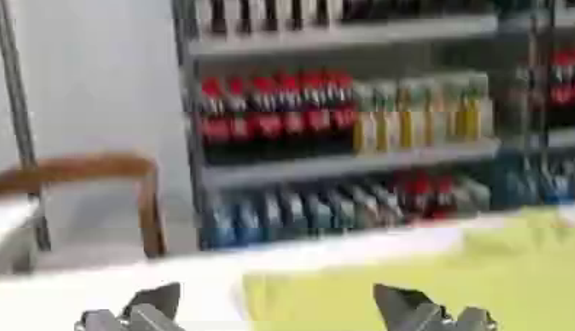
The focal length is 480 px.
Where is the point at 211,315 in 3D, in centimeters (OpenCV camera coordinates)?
(-7.7, 15.0, 47.2)

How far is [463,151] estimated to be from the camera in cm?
144.1

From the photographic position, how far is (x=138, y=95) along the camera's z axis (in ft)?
5.844

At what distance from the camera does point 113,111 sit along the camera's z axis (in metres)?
1.780

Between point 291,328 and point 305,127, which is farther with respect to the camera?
point 305,127

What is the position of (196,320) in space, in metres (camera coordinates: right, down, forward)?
(-0.090, 0.153, 0.464)

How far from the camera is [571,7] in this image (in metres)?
1.514

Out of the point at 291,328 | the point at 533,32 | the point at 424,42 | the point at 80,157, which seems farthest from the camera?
the point at 424,42

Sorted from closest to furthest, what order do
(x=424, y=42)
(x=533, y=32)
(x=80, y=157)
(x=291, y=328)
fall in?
(x=291, y=328) < (x=533, y=32) < (x=80, y=157) < (x=424, y=42)

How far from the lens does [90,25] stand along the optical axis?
171.2 centimetres

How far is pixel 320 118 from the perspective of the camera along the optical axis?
1.369 meters

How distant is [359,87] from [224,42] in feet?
1.360

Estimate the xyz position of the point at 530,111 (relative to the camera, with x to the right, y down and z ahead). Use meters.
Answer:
(0.671, -0.150, 1.384)

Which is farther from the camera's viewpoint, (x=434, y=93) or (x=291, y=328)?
(x=434, y=93)

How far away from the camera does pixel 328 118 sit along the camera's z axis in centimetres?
137.6

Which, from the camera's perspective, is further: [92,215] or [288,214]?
[92,215]

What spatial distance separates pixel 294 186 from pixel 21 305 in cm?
113.9

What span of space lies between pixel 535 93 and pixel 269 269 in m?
1.115

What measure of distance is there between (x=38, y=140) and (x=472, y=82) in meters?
1.528

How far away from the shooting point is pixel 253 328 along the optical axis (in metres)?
0.444

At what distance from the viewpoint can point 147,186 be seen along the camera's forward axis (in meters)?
1.260

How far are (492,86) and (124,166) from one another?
1173 mm

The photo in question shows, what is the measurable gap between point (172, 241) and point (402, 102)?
104.9 centimetres
